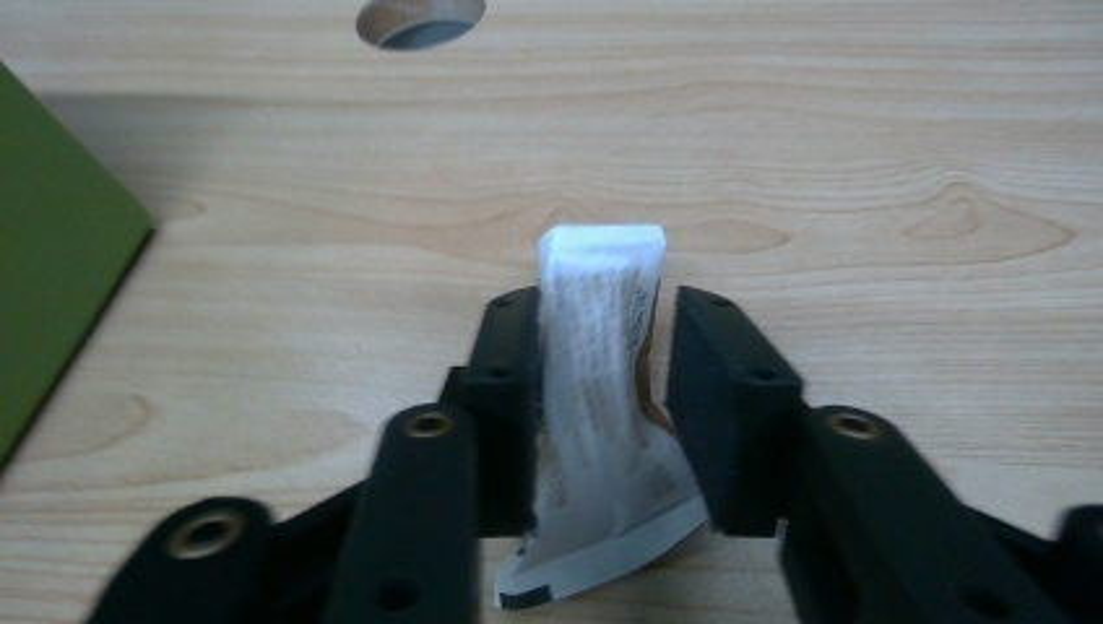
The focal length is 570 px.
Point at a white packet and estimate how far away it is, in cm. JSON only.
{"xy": [599, 391], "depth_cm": 9.3}
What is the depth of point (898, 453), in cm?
6.5
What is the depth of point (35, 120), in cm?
12.7
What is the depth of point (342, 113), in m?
0.18
